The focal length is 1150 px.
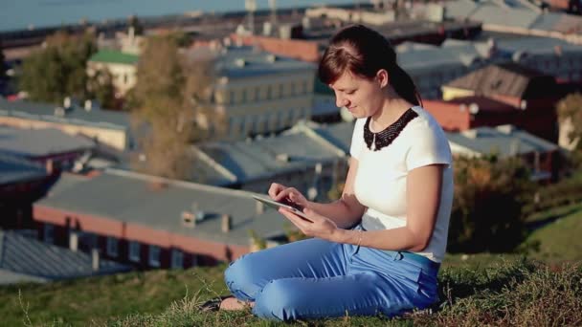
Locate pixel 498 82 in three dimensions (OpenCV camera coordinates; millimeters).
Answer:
(7133, -2784, 39656)

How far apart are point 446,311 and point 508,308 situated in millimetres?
251

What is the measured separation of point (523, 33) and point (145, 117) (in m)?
32.2

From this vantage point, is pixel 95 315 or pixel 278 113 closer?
pixel 95 315

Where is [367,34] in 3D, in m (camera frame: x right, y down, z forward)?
(0.29, -0.50, 4.46)

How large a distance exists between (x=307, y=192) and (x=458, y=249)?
507 inches

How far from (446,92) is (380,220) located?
3764 cm

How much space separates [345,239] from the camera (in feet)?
14.7

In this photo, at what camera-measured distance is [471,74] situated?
136 feet

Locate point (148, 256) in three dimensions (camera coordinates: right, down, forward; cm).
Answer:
(-282, 185, 2283)

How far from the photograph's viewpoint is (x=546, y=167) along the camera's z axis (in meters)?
32.5

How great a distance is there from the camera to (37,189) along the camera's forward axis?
27312 mm

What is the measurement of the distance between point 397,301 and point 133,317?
123cm

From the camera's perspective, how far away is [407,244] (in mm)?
4457

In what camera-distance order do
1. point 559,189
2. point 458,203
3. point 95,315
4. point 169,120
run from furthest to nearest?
point 169,120
point 559,189
point 458,203
point 95,315

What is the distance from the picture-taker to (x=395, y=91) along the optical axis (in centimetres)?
462

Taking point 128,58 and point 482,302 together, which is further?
point 128,58

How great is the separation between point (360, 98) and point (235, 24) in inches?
2833

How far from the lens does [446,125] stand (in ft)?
116

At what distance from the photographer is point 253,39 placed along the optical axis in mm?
52125

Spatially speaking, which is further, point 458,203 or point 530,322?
point 458,203

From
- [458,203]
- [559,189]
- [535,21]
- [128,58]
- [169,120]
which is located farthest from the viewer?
[535,21]

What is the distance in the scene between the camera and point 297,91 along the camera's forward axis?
43.3 m
